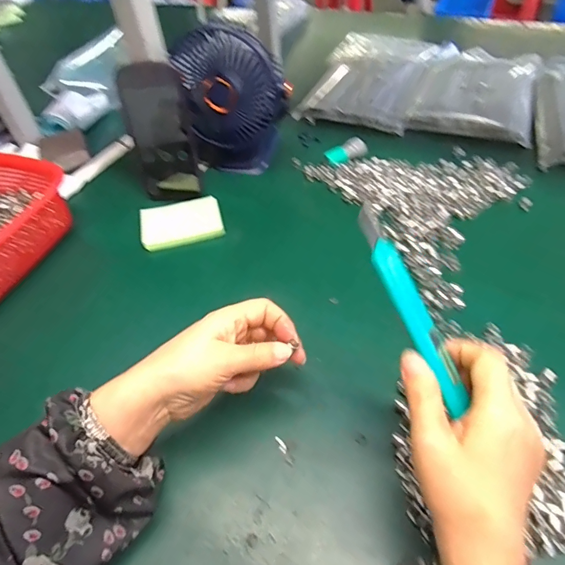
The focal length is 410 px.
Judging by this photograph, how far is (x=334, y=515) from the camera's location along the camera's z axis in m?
0.296

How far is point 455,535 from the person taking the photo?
0.202 meters

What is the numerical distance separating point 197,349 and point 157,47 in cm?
38.0

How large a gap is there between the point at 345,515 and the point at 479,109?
0.644 metres

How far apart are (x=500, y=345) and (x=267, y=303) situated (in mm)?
224

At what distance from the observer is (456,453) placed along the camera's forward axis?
21.3cm

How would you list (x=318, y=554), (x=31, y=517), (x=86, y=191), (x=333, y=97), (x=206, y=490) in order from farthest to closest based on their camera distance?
(x=333, y=97) > (x=86, y=191) > (x=206, y=490) > (x=318, y=554) > (x=31, y=517)

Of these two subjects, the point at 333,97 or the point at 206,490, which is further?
the point at 333,97

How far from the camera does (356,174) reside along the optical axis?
0.578 m

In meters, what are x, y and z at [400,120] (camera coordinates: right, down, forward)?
(0.193, -0.264, 0.666)

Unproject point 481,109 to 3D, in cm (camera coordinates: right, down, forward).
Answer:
(32.3, -28.1, 66.3)

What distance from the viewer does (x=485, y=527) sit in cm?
19.7

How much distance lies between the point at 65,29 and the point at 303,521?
1.676m

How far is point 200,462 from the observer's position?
0.327 meters

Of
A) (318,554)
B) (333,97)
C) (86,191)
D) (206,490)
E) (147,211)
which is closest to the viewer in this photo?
(318,554)

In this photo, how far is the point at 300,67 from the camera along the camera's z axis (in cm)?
115.7

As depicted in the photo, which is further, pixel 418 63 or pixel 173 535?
pixel 418 63

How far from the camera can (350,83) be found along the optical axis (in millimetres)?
747

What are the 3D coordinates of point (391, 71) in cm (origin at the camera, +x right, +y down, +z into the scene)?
(20.2, -39.1, 75.8)

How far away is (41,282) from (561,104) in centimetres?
80.9

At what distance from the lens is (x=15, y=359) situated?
0.461m

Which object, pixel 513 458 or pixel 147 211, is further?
pixel 147 211

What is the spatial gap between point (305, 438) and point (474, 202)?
1.216ft
